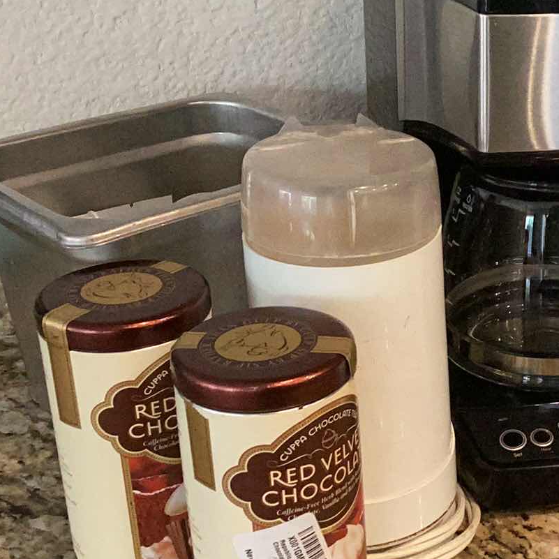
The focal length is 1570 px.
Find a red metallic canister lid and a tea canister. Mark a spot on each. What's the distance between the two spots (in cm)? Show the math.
Red metallic canister lid: pixel (263, 360), depth ≈ 62.6 cm
Tea canister: pixel (123, 433), depth ≈ 66.7 cm
Gap across the image ≈ 7.3 cm
Depth gap = 66.7 - 62.6 = 4.1 cm
Straight-line distance = sqrt(gap across the image^2 + depth gap^2) = sqrt(7.3^2 + 4.1^2) = 8.4 cm
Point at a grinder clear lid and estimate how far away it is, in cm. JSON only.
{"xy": [339, 195], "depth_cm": 67.7}
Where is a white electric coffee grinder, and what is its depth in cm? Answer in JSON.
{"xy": [391, 306], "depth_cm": 69.7}
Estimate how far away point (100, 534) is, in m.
0.689
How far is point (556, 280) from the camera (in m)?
0.813
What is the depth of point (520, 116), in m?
0.736
